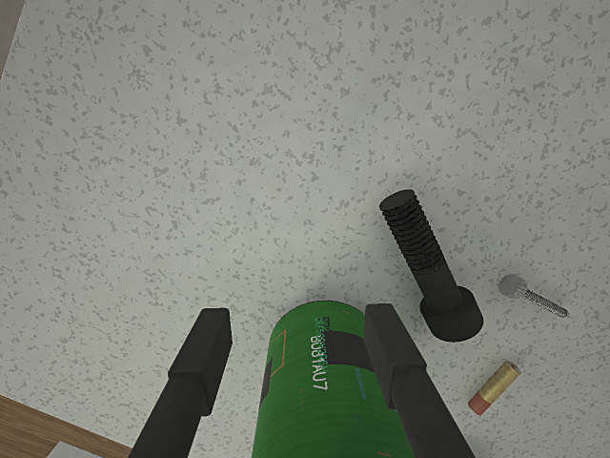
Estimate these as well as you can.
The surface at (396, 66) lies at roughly 15cm from the camera.
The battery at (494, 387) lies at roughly 20cm from the camera.
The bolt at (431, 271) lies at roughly 15cm from the camera.
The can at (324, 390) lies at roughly 12cm from the camera.
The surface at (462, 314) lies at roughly 16cm from the camera.
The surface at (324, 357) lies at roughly 13cm from the camera.
